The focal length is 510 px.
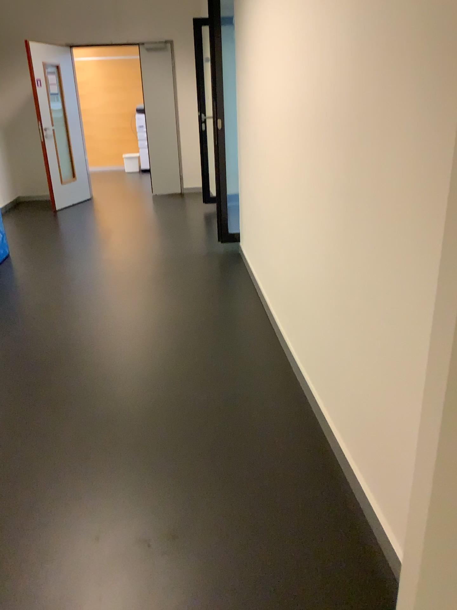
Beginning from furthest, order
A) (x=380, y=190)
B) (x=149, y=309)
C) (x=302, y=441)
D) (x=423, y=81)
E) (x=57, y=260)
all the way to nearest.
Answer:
(x=57, y=260)
(x=149, y=309)
(x=302, y=441)
(x=380, y=190)
(x=423, y=81)

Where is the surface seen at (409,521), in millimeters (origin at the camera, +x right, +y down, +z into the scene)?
(347, 426, 964)

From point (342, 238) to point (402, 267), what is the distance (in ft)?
1.55

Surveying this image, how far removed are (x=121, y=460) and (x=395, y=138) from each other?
4.84 ft

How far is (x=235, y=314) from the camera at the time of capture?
319 centimetres

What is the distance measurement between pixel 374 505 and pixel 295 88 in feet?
5.45

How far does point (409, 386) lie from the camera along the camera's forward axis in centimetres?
125

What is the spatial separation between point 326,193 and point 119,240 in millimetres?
3432

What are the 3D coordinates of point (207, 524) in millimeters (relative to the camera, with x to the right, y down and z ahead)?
(-66, 726, 1625)

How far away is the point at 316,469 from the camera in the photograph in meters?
1.84

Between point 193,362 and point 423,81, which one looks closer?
point 423,81

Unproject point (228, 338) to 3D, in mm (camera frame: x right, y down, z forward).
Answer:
(6, 229, 2891)

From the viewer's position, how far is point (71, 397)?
236cm

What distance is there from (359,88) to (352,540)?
134cm

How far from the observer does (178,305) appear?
337 cm

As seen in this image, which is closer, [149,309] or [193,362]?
[193,362]

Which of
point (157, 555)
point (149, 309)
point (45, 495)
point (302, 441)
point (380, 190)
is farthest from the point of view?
point (149, 309)

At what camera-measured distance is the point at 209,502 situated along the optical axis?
1.71 meters

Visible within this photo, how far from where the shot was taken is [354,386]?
167cm

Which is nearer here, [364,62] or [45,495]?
[364,62]

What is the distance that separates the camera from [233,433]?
2.07 m

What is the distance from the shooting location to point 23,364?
8.81ft

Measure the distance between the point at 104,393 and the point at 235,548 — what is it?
109 cm
